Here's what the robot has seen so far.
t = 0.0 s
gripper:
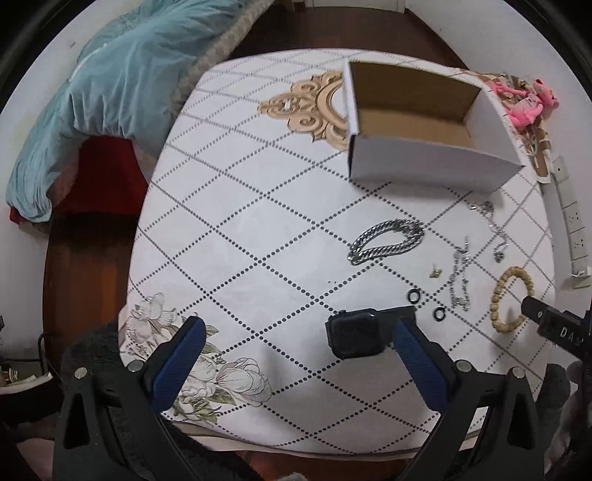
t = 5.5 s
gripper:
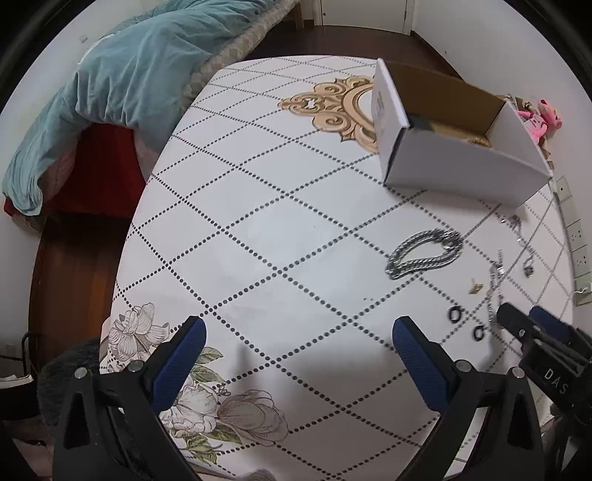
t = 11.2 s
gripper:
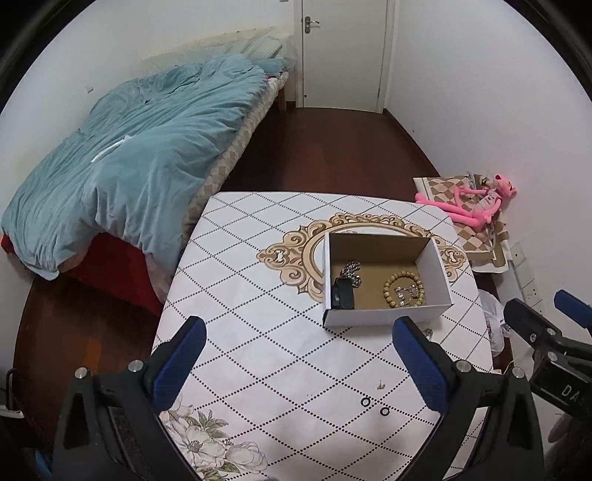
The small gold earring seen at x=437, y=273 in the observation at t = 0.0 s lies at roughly 18.3 cm from the camera.
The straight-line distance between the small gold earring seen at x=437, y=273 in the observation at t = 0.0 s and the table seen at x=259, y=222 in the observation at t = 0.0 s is 17.8 cm.
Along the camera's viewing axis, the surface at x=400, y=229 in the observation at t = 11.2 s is 42.7 cm out.
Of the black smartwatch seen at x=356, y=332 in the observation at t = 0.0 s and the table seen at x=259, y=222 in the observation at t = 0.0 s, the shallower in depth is the black smartwatch.
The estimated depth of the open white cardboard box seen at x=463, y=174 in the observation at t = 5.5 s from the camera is 14.7 cm.
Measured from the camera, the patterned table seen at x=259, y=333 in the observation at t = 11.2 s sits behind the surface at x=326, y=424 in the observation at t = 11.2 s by 7.9 cm.
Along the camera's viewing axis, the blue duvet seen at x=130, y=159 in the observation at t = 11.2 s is 33.2 cm out.
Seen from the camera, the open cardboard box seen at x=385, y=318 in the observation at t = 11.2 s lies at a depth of 28.2 cm.
